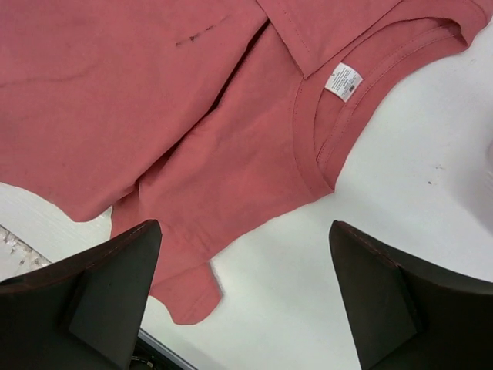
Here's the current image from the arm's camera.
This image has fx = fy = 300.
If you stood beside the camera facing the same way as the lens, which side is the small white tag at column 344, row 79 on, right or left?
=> Right.
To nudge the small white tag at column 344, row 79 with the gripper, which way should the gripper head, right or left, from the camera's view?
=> Right.
